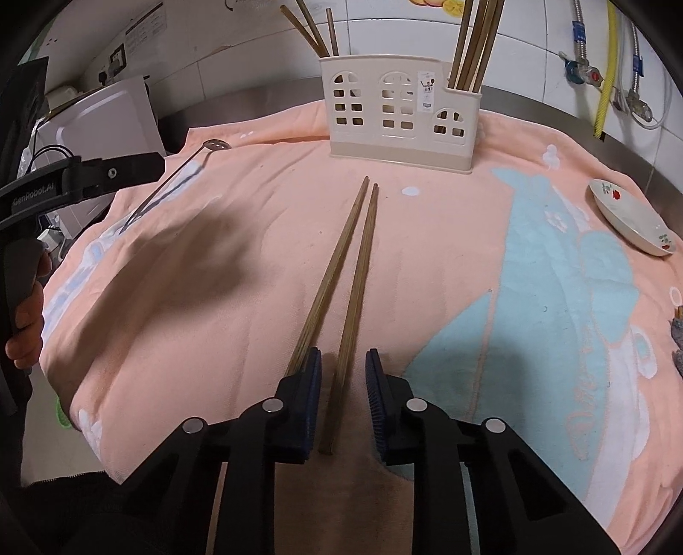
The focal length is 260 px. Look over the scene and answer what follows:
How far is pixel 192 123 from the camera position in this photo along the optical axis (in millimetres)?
430

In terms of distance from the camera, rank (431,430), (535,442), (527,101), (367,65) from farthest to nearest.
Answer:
(527,101) > (367,65) > (535,442) > (431,430)

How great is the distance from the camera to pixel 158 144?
41.3cm

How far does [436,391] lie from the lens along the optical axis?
117 mm

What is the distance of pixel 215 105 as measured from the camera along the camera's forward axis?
1.287ft

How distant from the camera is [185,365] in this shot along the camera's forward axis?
0.134 meters

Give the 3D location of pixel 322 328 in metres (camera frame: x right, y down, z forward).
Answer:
(-0.010, 0.021, 0.147)

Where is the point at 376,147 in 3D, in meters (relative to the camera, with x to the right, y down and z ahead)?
(0.044, -0.179, 0.293)

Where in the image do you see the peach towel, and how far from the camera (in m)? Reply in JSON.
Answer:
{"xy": [256, 256], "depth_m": 0.193}

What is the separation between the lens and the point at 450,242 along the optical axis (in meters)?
0.190

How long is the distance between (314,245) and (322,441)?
13.7 cm

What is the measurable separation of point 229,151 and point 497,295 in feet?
1.416

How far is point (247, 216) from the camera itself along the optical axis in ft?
0.769

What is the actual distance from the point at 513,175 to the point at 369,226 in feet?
0.835

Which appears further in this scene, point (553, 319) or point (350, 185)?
point (350, 185)

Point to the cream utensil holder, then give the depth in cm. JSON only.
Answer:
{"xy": [397, 124], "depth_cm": 26.0}

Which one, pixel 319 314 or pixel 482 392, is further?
pixel 319 314

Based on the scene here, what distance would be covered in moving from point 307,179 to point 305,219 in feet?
0.280

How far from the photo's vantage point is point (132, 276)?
194mm
